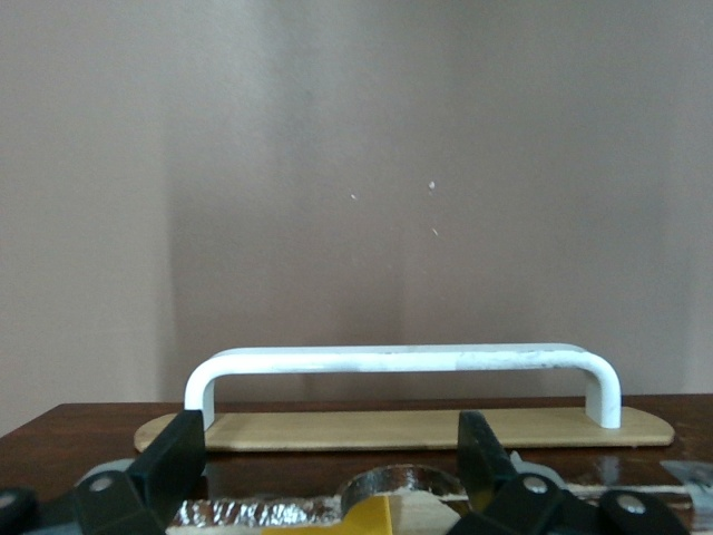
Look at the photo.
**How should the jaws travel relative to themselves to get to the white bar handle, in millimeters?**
7 millimeters right, then 27 millimeters up, then 11 millimeters forward

